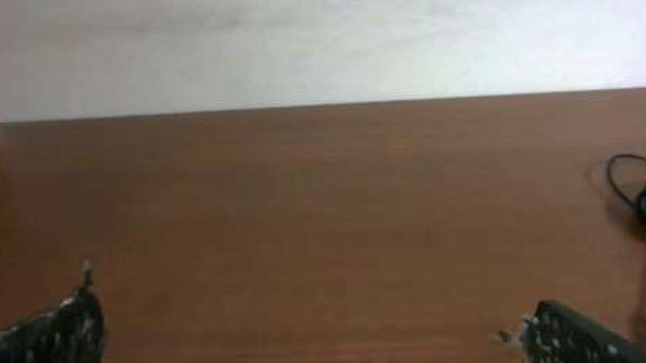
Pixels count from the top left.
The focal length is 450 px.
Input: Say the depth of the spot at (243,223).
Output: Its depth is about 40.5 cm.
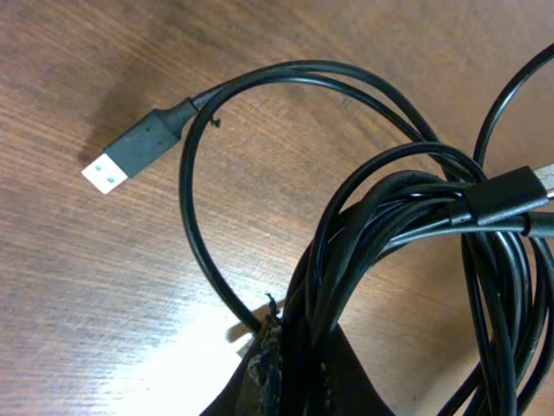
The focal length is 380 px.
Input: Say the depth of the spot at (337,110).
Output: Its depth is about 19.8 cm.
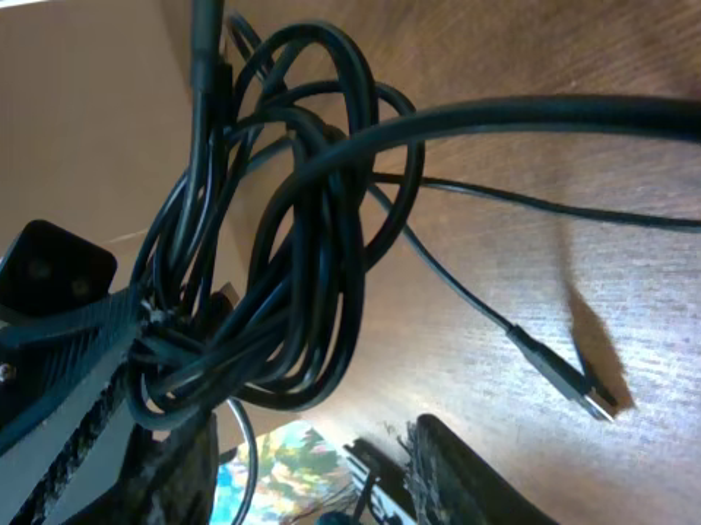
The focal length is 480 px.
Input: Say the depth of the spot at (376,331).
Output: Its depth is about 39.8 cm.
